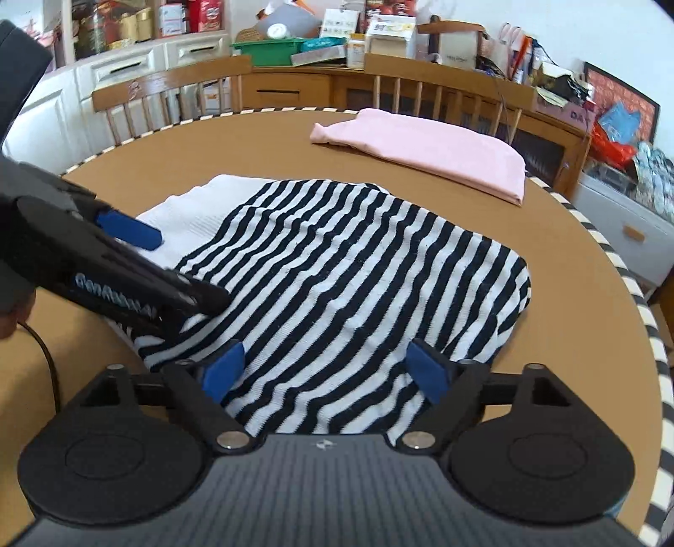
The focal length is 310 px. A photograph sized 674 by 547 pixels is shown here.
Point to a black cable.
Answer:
(50,362)

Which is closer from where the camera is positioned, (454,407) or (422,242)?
(454,407)

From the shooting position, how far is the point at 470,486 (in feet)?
0.134

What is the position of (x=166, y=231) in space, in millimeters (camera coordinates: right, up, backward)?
(-136, 40, -234)

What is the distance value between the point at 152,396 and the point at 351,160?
0.361m

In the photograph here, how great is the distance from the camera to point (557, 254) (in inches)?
10.02

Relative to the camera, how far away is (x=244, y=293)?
0.188 m

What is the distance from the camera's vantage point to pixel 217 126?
50.8 centimetres

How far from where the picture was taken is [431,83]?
68.3cm

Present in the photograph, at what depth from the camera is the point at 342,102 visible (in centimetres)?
90.0

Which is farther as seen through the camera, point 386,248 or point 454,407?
point 386,248

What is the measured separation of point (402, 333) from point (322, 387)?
5.2 centimetres

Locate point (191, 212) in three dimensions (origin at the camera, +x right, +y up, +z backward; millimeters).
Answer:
(-119, 57, -247)

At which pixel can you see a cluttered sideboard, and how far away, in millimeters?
[294,50], 822 millimeters

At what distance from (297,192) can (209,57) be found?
1.458m

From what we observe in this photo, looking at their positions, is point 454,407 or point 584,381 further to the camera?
point 584,381

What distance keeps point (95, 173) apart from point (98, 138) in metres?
0.777

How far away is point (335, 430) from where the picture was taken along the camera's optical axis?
0.418 feet

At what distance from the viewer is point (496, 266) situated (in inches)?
7.28
